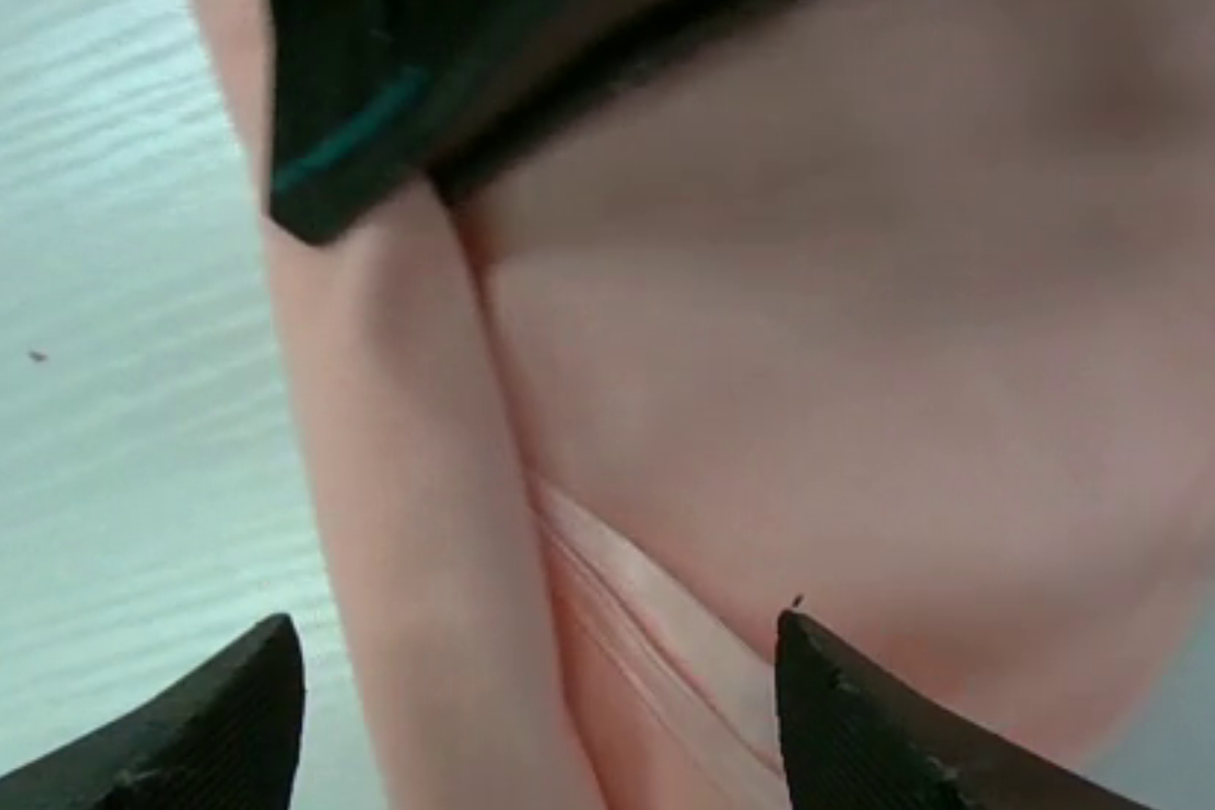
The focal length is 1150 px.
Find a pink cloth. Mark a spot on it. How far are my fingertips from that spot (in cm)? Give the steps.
Where the fingertips would meet: at (531, 650), depth ≈ 14.9 cm
Pink cloth: at (934, 312), depth ≈ 18.8 cm
Ahead = object depth - fingertip depth = 18.8 - 14.9 = 3.9 cm
Right of the fingertips ≈ 6.6 cm
Down from the fingertips ≈ -5.0 cm
Straight-line distance = √(ahead² + right² + down²) = √(3.9² + 6.6² + (-5.0)²) = 9.2 cm
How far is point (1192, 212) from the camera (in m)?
0.184
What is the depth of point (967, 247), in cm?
18.6
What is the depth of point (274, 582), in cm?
20.1
